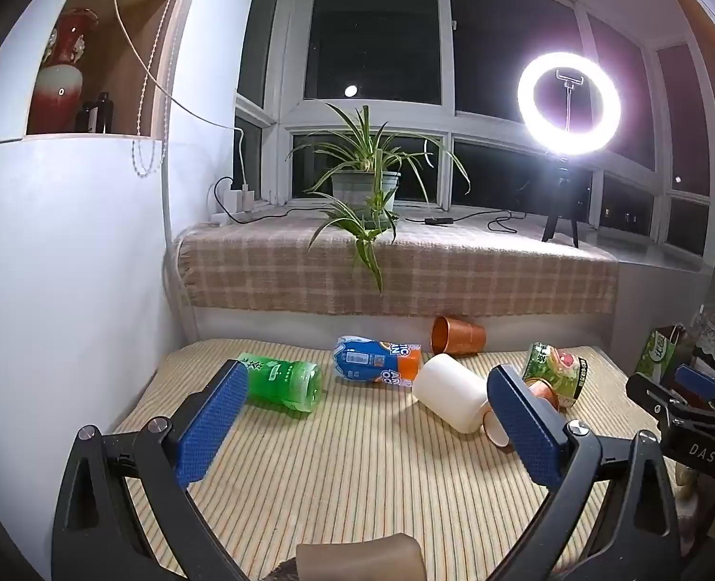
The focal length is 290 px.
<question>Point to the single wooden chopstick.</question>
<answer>not found</answer>
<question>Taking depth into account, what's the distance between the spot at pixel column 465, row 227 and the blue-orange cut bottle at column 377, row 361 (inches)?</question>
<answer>approx. 16.5 in</answer>
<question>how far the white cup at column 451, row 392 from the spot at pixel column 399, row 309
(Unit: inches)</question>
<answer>approx. 8.2 in</answer>
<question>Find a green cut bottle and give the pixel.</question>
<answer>column 283, row 380</answer>
